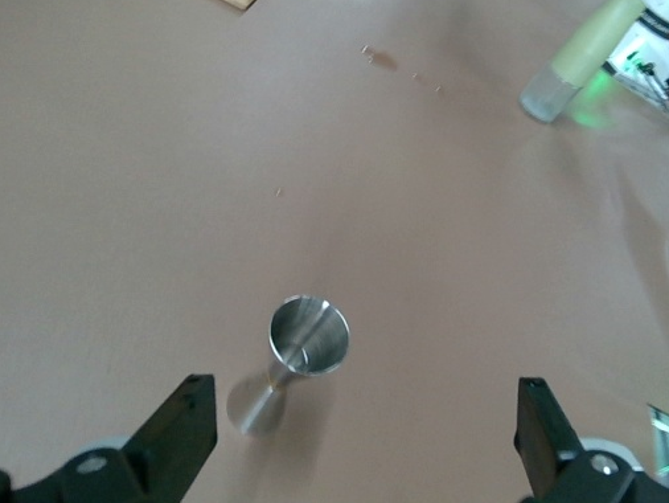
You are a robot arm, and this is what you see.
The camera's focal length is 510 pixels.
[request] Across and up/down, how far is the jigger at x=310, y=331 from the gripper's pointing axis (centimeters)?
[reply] left 4.6 cm, down 3.7 cm
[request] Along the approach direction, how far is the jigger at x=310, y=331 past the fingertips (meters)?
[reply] 0.150 m
